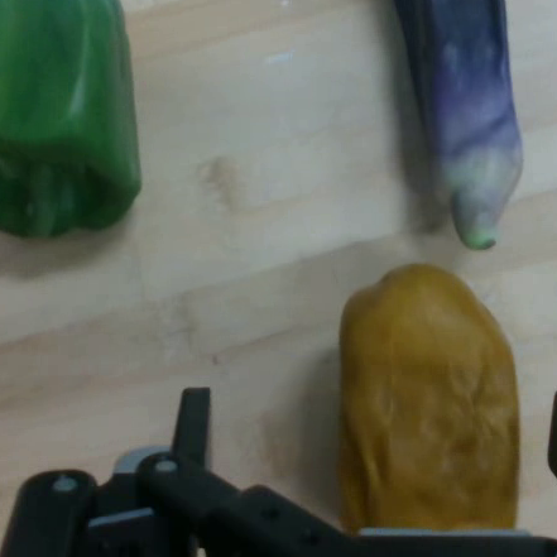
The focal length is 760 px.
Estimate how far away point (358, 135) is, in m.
0.286
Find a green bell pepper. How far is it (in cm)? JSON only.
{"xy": [29, 104], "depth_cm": 23.0}
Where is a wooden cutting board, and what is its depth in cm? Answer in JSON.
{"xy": [225, 299], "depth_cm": 27.1}
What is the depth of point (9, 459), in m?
0.260
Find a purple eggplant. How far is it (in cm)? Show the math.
Pixel: (459, 85)
Endpoints: (421, 113), (511, 95)
Apparent size = sqrt((511 - 421)**2 + (113 - 95)**2) = 92 px
Physical size ~ 3.0 cm
Distance from the camera = focal length * physical size / apparent size = 760 * 3.0 / 92 = 24.8 cm
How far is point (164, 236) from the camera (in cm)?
28.0
